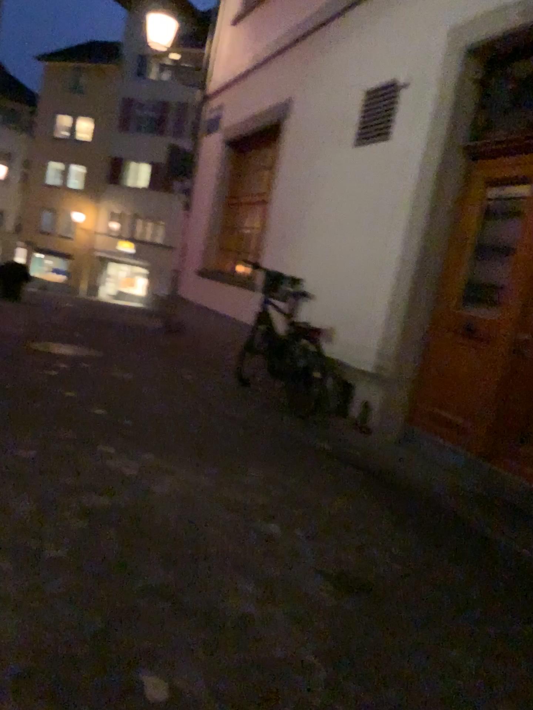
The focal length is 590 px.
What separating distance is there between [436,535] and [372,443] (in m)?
1.33

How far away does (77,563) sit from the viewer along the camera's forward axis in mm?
2191

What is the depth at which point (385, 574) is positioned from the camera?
8.19 feet

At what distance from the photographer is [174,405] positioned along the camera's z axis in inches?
180

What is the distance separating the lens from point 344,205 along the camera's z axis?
4945 millimetres

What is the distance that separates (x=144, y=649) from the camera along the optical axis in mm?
1796

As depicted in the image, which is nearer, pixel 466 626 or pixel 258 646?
pixel 258 646

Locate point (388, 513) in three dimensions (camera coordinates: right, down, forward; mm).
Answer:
(660, 890, 3186)

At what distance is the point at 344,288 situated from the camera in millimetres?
4797

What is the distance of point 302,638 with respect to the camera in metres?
1.97

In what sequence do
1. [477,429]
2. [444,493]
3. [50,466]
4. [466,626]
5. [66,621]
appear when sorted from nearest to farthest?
[66,621] < [466,626] < [50,466] < [444,493] < [477,429]

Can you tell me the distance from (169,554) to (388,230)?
9.53 ft

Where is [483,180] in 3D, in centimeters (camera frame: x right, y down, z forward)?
(149, -115, 408)

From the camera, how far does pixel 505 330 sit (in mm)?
3781

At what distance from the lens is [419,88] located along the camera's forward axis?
14.0ft

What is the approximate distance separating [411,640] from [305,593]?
1.34 ft

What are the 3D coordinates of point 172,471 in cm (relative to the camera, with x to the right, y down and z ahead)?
(-51, 68, 325)

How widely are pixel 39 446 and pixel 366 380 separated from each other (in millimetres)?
2360

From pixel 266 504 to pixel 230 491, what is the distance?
0.22 meters

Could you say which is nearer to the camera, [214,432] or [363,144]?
[214,432]

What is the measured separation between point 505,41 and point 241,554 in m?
3.59

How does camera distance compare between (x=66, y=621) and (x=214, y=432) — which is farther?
(x=214, y=432)

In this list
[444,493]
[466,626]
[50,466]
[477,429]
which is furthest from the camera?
[477,429]
